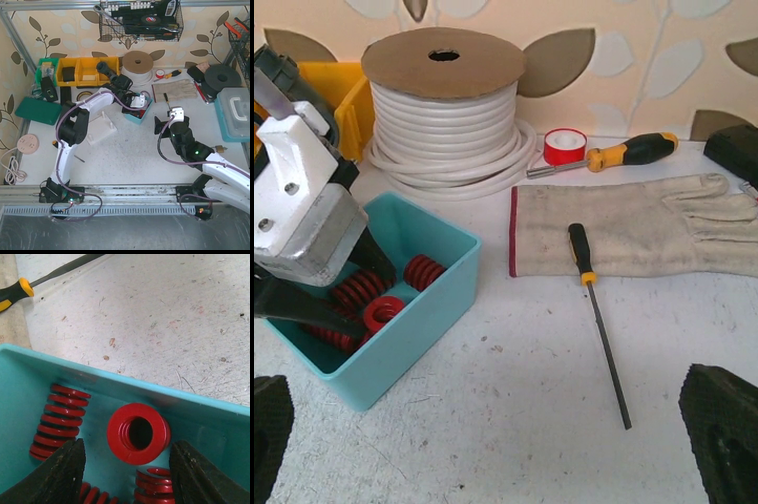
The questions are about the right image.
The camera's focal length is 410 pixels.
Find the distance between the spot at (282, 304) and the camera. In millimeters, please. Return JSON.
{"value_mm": 210}
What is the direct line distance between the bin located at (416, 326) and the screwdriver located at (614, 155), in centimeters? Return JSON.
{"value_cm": 32}
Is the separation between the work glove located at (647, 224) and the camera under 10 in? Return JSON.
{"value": false}
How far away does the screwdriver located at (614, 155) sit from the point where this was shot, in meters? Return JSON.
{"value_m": 0.48}
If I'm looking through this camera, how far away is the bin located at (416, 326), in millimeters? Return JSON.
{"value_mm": 278}
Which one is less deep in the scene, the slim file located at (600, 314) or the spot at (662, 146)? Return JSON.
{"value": "slim file located at (600, 314)"}
